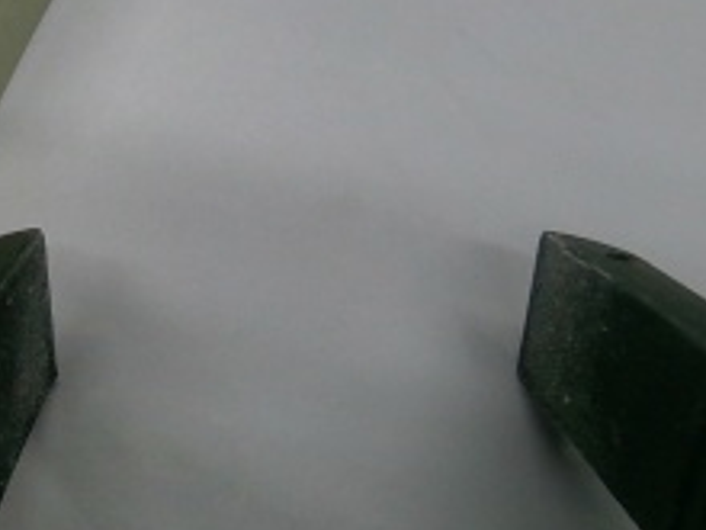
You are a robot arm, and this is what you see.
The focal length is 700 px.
The surface at (553, 142) has a depth from the camera of thirteen centimetres.
The distance from the camera to the surface at (184, 123) is twelve centimetres.
The picture puts the surface at (380, 425) at a depth of ten centimetres.
Looking through the camera, the surface at (608, 528) is about ten centimetres away.
The surface at (434, 297) lies at roughly eleven centimetres from the camera.
The range from the camera to the surface at (309, 242) is eleven centimetres.
